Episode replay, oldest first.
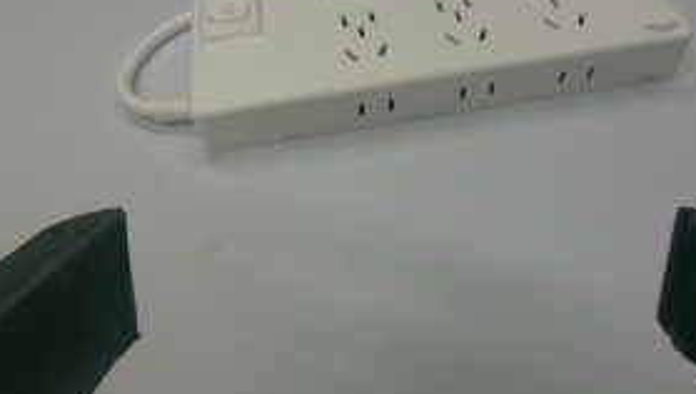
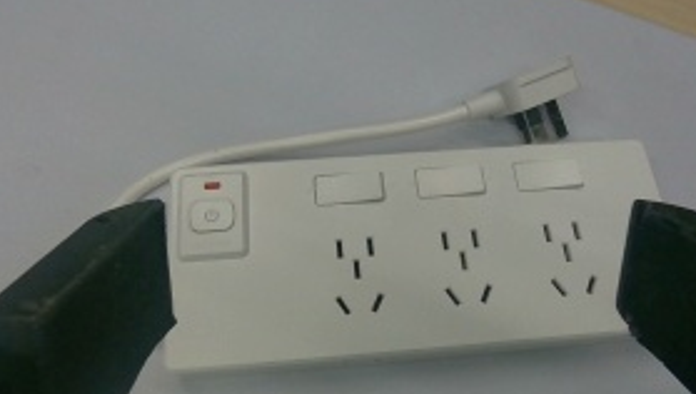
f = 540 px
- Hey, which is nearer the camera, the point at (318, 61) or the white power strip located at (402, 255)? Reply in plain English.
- The white power strip located at (402, 255) sits closer.
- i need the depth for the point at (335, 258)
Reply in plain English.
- Its depth is about 22.0 cm.
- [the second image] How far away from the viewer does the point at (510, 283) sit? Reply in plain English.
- Maybe 21.9 cm.
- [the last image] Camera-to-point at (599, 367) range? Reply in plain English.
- The point at (599, 367) sits about 23.1 cm away.
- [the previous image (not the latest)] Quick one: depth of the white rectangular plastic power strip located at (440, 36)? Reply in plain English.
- Roughly 23.3 cm.
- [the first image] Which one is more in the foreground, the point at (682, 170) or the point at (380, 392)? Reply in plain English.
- The point at (380, 392), it seems.
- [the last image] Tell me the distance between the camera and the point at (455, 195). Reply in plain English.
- Around 23.2 cm.
